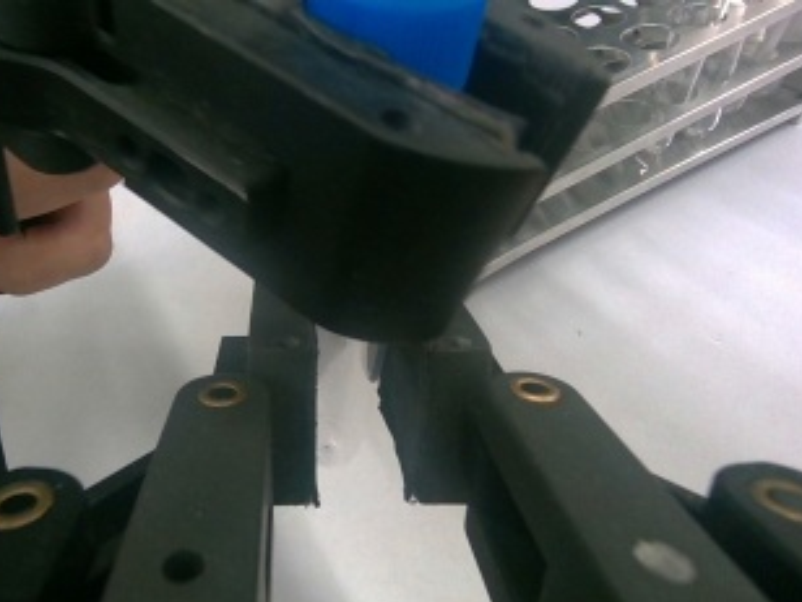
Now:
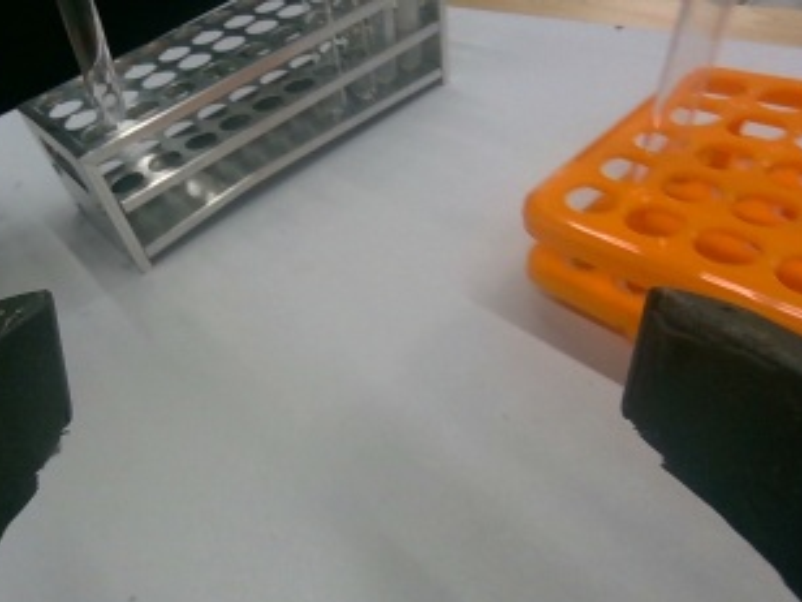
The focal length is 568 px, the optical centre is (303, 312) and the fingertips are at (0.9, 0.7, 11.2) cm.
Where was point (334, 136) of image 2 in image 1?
[648, 193]
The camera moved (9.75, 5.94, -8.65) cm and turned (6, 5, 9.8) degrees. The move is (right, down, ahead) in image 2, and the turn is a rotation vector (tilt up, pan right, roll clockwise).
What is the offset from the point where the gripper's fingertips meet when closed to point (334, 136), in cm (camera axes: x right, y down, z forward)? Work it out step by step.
Same point in image 1: (648, 193)
Lens distortion: small
Corrected for the turn = (648, 193) rotated by (-6, -5, -9.8) degrees = (559, 209)
Disparity in x = 559 - 334 = 225 px
Pixels from centre = 559 - 303 = 256 px
Depth = (focal length × move right - pixels from centre × move ahead) / disparity = (568 × 9.75 - 256 × (-8.65)) / 225 = (5538 - (-2214.4)) / 225 = 7752.4 / 225 = 34.5 cm
Right of the camera = (x - centre x) × depth / focal length = (334 - 303) × 34.5 / 568 = 1.9 cm
Down from the camera = (y - centre y) × depth / focal length = (136 - 312) × 34.5 / 568 = -10.7 cm
Offset = (right, down, depth) - fingertips = (1.9, -10.7, 34.5) - (0.9, 0.7, 11.2) = (1.0, -11.4, 23.3) cm
Between the fingers? no
